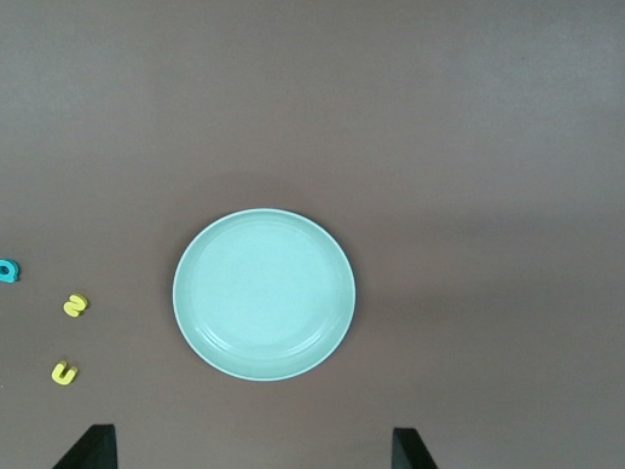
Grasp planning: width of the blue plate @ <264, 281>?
7.8 inches

